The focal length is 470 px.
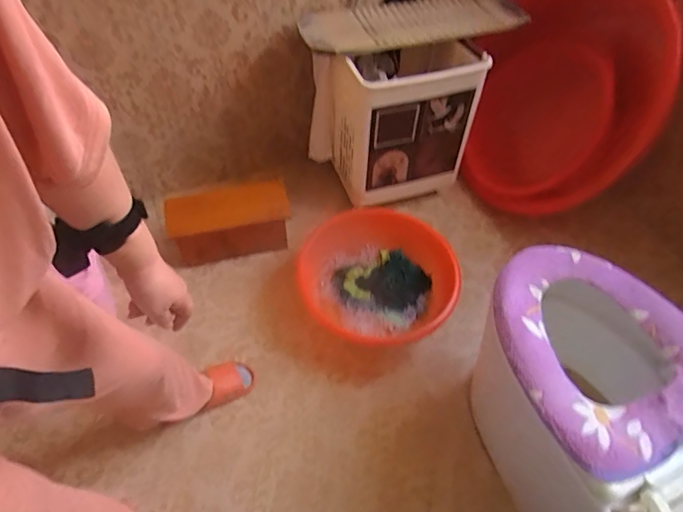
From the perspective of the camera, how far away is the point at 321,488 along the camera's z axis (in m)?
1.045

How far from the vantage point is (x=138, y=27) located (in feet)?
3.901

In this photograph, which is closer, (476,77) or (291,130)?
(476,77)

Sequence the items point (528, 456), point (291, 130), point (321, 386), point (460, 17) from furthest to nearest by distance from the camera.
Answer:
point (291, 130)
point (460, 17)
point (321, 386)
point (528, 456)

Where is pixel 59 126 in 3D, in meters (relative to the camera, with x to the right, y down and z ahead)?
(-0.191, -0.087, 0.315)

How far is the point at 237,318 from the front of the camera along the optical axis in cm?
131.1

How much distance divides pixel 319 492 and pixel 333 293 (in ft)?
1.683

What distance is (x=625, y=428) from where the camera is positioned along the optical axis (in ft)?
2.395

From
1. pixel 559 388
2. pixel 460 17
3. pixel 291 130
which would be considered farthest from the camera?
pixel 291 130

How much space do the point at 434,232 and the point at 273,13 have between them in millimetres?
759

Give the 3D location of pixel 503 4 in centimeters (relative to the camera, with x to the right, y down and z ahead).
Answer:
(47.9, -74.3, 137.7)

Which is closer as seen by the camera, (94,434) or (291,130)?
(94,434)

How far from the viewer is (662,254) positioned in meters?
1.500

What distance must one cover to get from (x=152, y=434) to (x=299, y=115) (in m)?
1.068

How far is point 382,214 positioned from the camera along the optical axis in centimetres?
144.0

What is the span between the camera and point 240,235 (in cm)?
129.9

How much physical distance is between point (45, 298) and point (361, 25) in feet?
3.706

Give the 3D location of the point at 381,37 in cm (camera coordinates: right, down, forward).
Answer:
(11.0, -60.4, 128.5)

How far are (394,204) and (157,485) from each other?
102.3 cm

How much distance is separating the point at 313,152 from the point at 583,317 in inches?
37.32

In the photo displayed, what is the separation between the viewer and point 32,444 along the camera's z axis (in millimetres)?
1059

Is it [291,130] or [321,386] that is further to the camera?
[291,130]

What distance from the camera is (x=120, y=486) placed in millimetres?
1022
